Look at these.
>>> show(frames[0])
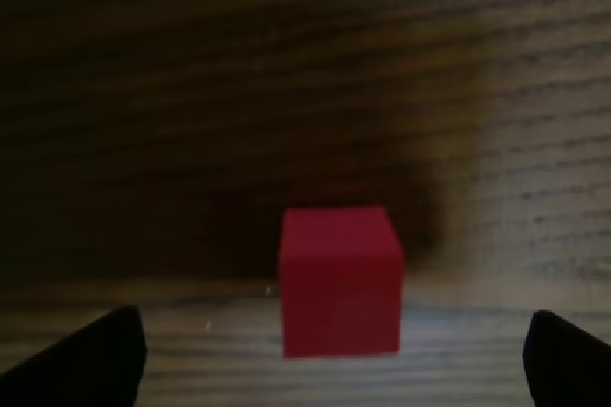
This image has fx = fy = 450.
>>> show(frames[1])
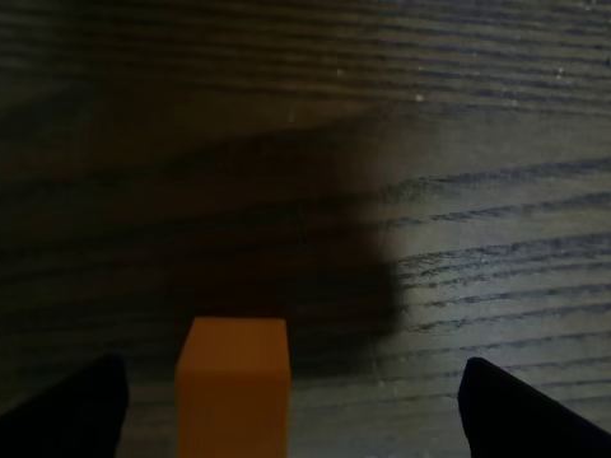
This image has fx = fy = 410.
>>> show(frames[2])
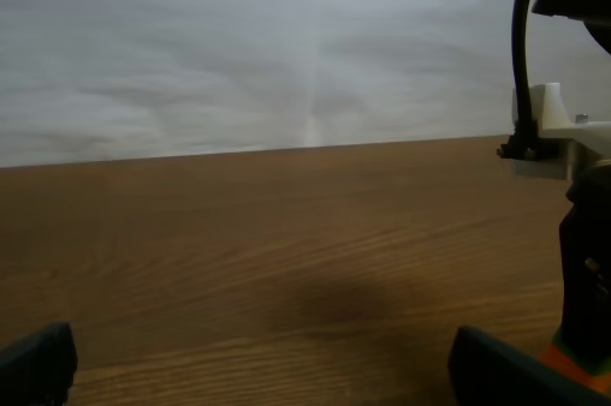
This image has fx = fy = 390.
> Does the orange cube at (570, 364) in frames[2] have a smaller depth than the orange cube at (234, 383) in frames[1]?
nope
